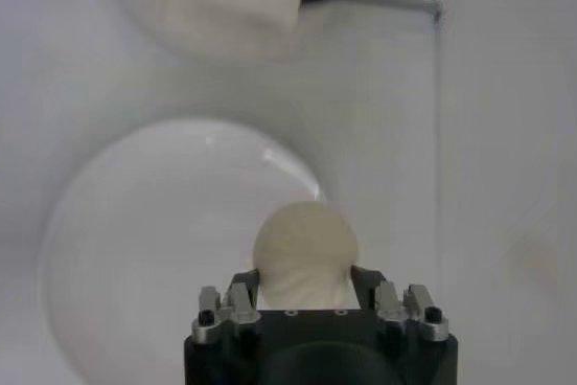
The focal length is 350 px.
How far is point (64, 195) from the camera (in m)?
0.320
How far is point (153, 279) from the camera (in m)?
0.368
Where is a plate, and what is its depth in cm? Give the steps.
Pixel: (154, 241)
Edges: (71, 359), (243, 127)
Size in pixels = √((243 − 71)² + (359 − 127)²) = 289 px
Real size ≈ 28.7 cm
Depth = focal length × real size / size in pixels = 350 × 28.7 / 289 = 34.8 cm
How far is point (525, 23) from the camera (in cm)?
41.0
